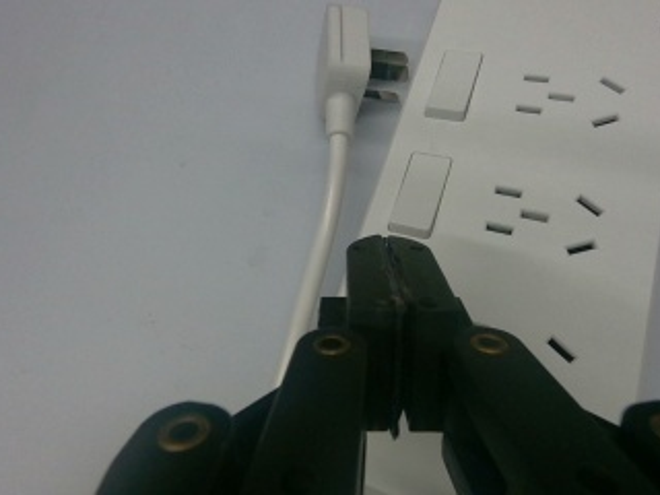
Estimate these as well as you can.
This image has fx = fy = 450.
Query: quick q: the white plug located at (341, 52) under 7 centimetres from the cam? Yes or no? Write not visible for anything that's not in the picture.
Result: No.
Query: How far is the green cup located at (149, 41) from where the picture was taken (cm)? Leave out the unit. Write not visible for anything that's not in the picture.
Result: not visible
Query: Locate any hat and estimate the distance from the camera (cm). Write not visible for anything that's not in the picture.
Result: not visible
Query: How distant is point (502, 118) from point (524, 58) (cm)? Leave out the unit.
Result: 2.6
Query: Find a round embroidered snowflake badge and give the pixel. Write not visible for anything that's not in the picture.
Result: not visible
